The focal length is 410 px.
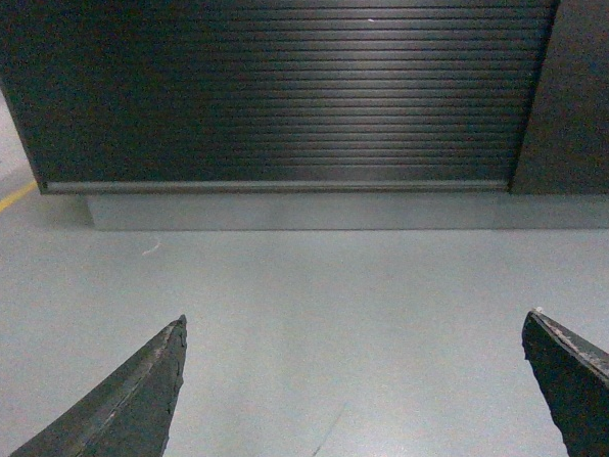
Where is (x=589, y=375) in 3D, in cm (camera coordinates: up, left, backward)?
(-2.7, -5.3, -7.5)

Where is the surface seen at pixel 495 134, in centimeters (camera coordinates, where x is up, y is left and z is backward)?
(23.9, -48.5, -104.7)

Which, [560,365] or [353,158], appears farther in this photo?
[353,158]

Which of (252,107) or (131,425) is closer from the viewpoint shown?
(131,425)

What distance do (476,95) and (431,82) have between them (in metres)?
0.112

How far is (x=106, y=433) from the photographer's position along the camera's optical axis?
67 millimetres

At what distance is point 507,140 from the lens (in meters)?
1.051

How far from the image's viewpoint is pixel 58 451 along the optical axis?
0.064 m

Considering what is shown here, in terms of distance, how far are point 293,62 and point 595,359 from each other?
1.007 m

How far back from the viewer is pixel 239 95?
3.369ft

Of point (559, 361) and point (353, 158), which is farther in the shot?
point (353, 158)

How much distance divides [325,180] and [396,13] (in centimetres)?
43.4

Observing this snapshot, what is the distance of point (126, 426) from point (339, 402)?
2.420 feet

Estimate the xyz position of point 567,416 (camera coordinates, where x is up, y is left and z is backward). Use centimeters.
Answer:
(-3.7, -5.2, -8.0)

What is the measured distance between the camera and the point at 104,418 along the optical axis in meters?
0.069

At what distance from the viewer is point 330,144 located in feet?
3.550

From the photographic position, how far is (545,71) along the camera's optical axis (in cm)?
95.7

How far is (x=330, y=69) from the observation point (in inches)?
39.22

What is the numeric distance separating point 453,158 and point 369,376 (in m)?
0.615

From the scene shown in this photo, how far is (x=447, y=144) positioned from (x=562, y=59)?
0.305m

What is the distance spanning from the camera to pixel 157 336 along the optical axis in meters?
0.089
